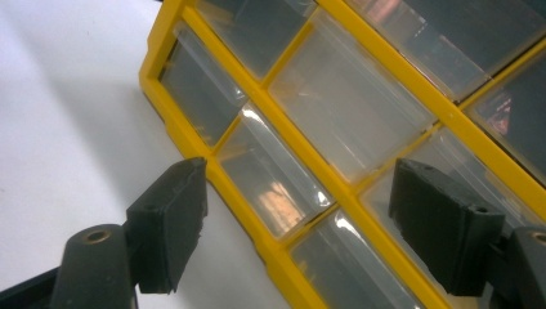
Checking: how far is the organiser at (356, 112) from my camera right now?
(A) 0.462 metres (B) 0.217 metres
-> B
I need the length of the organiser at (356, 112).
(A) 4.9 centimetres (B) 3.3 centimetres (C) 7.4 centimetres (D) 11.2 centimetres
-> D
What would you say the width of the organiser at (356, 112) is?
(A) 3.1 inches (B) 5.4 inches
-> A
